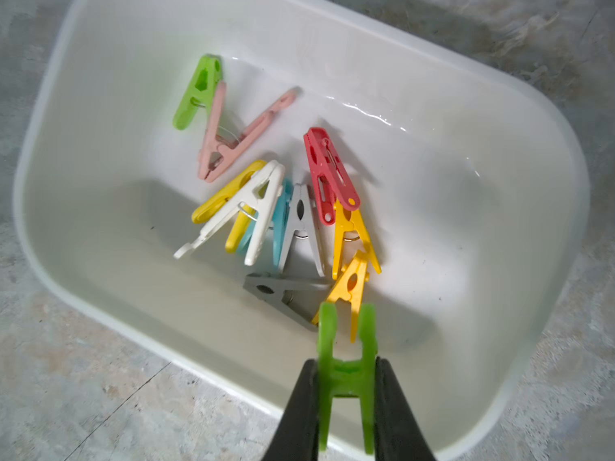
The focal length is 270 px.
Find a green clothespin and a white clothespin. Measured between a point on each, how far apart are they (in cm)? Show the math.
Green clothespin: pixel (208, 74), depth ≈ 17.6 cm
White clothespin: pixel (246, 199), depth ≈ 16.8 cm
Offset across the image ≈ 8.0 cm
Depth offset = 17.6 - 16.8 = 0.8 cm
Total distance = √(offset across the image² + depth offset²) = √(8.0² + 0.8²) = 8.0 cm
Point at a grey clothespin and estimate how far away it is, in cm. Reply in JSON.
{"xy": [300, 223], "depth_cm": 17.7}
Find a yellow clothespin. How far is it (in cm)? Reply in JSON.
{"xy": [205, 211], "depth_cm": 17.7}
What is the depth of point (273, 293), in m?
0.175
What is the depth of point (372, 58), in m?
0.150
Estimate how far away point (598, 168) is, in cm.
16.9
